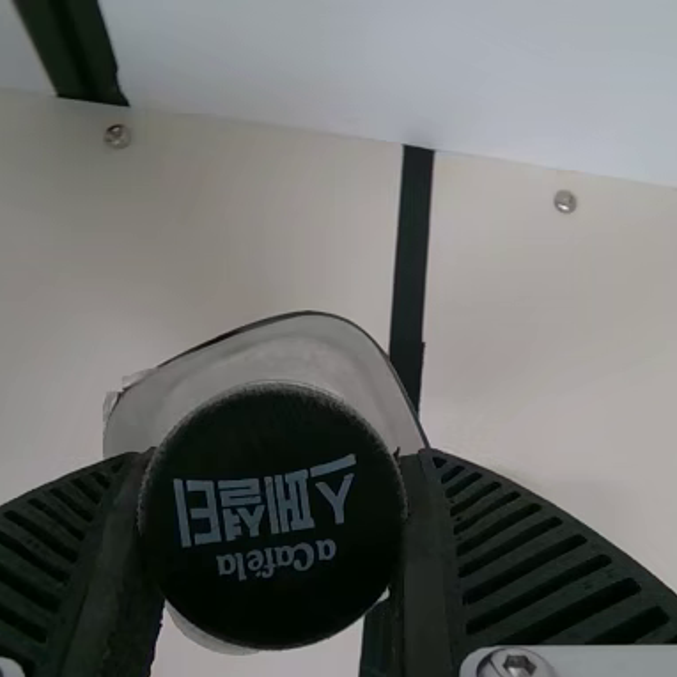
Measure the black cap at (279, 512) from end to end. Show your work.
Physical span ~ 3.7 cm
Edge pixels: (163, 590), (384, 443)
Span in the image = sqrt((384 - 163)**2 + (590 - 443)**2) = 265 px
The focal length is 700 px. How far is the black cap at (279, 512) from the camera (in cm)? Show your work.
Depth = focal length * physical span / span in the image = 700 * 3.7 / 265 = 9.8 cm
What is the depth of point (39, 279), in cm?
36.9
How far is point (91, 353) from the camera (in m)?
0.366
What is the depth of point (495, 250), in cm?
39.8
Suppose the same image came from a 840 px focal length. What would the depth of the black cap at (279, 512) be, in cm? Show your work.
Depth = focal length * physical span / span in the image = 840 * 3.7 / 265 = 11.7 cm
